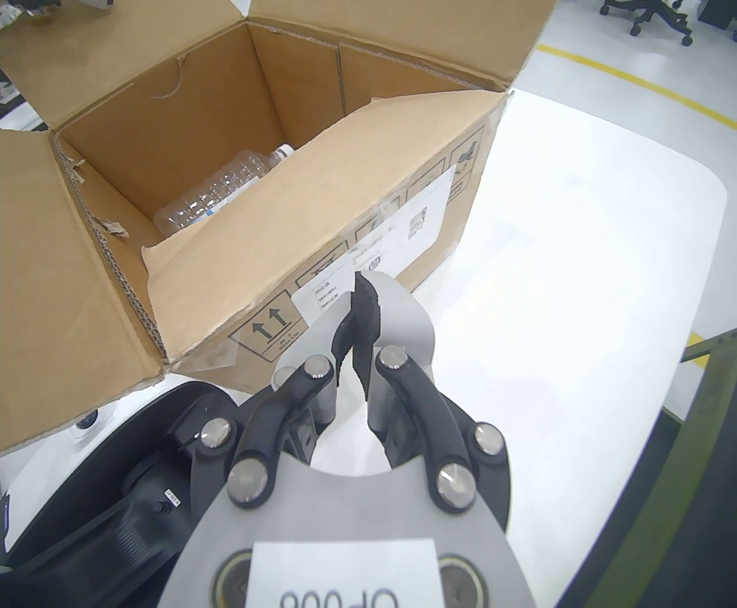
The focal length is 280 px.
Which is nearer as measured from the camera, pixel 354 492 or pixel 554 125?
pixel 354 492

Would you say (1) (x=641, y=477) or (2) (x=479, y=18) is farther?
(1) (x=641, y=477)

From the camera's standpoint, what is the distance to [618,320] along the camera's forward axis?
0.795ft

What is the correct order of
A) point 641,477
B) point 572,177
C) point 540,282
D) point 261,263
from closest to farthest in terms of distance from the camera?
point 261,263 < point 641,477 < point 540,282 < point 572,177

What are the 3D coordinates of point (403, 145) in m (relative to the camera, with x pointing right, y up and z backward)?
(0.028, 0.087, -0.151)

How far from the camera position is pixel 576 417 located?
0.22m

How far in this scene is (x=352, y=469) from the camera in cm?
22.5

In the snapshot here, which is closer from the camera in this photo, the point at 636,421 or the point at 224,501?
the point at 224,501

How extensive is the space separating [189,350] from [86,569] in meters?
0.69

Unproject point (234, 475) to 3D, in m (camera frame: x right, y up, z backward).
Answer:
(-0.025, -0.036, -0.056)

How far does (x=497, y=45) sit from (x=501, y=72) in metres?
0.02

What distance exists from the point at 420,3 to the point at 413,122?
0.08 metres

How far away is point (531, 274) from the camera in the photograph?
0.28m

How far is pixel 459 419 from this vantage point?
74 mm

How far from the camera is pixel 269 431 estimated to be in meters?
0.07

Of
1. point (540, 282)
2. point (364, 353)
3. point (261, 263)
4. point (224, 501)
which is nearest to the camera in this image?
point (224, 501)

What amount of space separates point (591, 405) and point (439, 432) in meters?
0.24

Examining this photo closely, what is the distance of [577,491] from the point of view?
19.4 centimetres

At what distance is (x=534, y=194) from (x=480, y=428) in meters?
0.35

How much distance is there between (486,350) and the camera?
0.25 m

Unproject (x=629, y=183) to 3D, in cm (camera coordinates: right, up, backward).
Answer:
(33.9, 14.3, -30.5)

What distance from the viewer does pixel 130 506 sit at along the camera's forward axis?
1.721 feet
